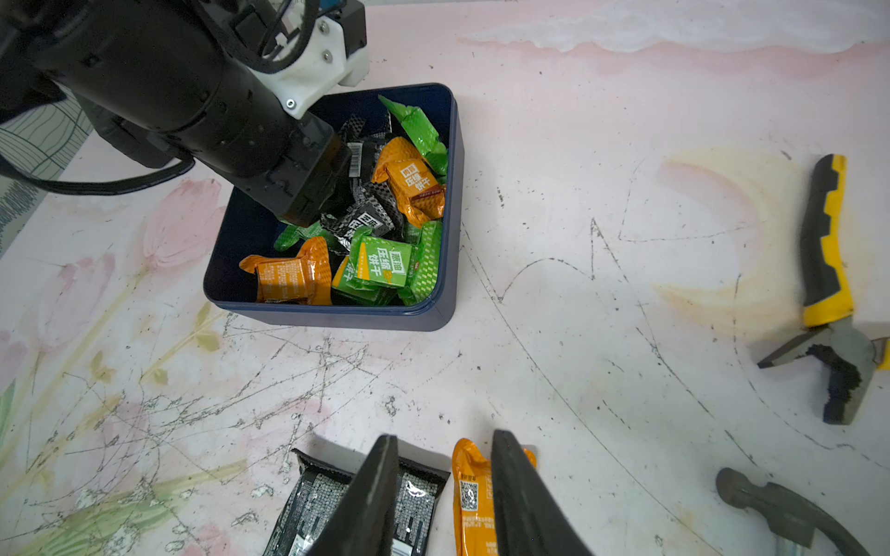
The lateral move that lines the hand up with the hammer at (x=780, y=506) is 0.181 meters right.
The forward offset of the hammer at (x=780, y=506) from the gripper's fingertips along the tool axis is 0.036 meters.
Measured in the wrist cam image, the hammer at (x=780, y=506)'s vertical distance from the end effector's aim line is 0.090 meters down.
